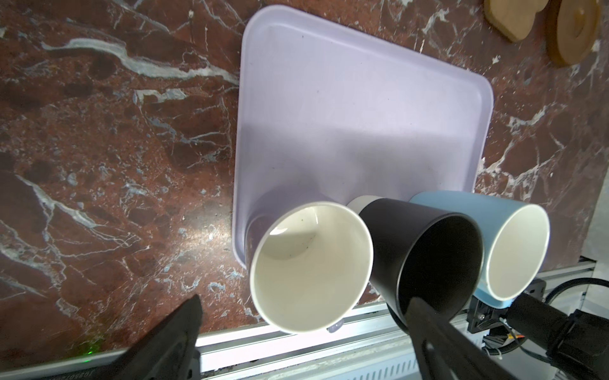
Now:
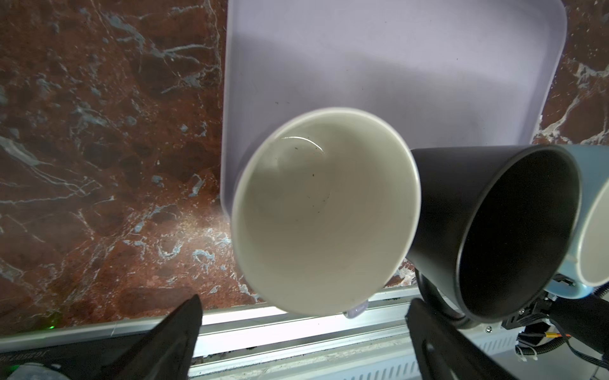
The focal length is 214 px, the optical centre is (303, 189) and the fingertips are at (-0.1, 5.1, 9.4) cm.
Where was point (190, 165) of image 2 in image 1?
[207, 218]
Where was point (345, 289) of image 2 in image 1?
[324, 310]
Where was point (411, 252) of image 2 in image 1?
[371, 281]
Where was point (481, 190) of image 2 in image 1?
[411, 242]
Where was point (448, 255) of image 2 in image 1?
[392, 284]
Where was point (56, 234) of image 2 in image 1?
[105, 277]
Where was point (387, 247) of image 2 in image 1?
[352, 279]
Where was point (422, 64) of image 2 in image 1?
[384, 130]
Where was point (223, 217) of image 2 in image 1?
[233, 256]
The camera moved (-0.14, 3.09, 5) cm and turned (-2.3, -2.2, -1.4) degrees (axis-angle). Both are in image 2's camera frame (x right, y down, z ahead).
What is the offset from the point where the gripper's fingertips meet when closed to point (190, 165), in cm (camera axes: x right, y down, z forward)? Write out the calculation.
Match in image 1: (207, 218)
Lens distortion: small, but non-square pixels can throw off triangulation
Depth ≈ 15.1 cm
Right of the camera = (x − centre x) × depth ÷ focal length = (190 − 303) × 15.1 ÷ 214 = -8.0 cm
Down from the camera = (y − centre y) × depth ÷ focal length = (165 − 189) × 15.1 ÷ 214 = -1.7 cm
Offset = (right, down, depth) − fingertips = (-8.0, -1.7, 15.1) − (-0.1, 5.1, 9.4) = (-7.9, -6.8, 5.7) cm
Between the fingers? no
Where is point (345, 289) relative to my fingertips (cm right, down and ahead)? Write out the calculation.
Match in image 1: (324, 310)
Lens distortion: small
Corrected for the turn = (324, 310) rotated by (2.3, 2.2, 1.4) degrees = (329, 300)
Disparity in x = 329 − 345 = -16 px
Pixels from centre = 329 − 303 = 26 px
Depth = (focal length × move right − pixels from centre × move ahead) ÷ disparity = (214 × (-0.14) − 26 × 5) ÷ (-16) = (-29.96 − 130) ÷ (-16) = -159.96 ÷ (-16) = 10.0 cm
Right of the camera ≈ 1.9 cm
Down from the camera ≈ 4.4 cm
Offset = (right, down, depth) − fingertips = (1.9, 4.4, 10.0) − (-0.1, 5.1, 9.4) = (2.0, -0.7, 0.6) cm
Between the fingers? maybe
